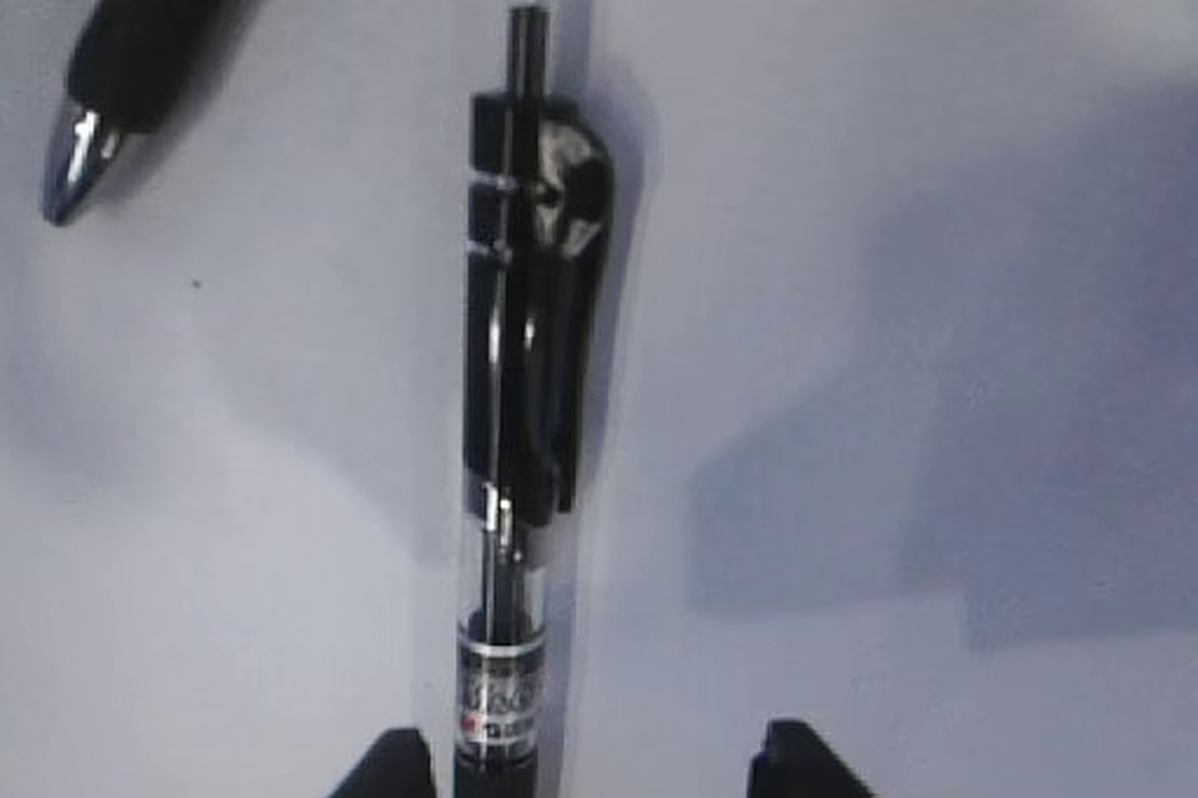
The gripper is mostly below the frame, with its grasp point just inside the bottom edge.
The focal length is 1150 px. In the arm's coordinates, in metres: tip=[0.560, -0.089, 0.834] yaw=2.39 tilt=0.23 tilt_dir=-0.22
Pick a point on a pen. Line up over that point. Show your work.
Pen: at (129, 71)
Going straight down, the gripper lands at: (632, 574)
Error right in the image ≈ -0.055 m
Error up in the image ≈ 0.061 m
Image right, in the arm's axes = (cos(yaw), sin(yaw)) = (cos(2.39), sin(2.39)) = (-0.731, 0.683)
Image up, in the arm's axes = (-sin(yaw), cos(yaw)) = (-0.683, -0.731)
Move = error right · image right + error up · image up = -0.055 · (-0.731, 0.683) + 0.061 · (-0.683, -0.731) = (-0.001, -0.082) m
New position = tip + move = (0.560, -0.089) + (-0.001, -0.082) = (0.559, -0.171) m
Distance to move = √((-0.001)² + (-0.082)²) = 0.082 m
Already lined up (within 0.02 m)? 0.082 ≥ 0.02, so no
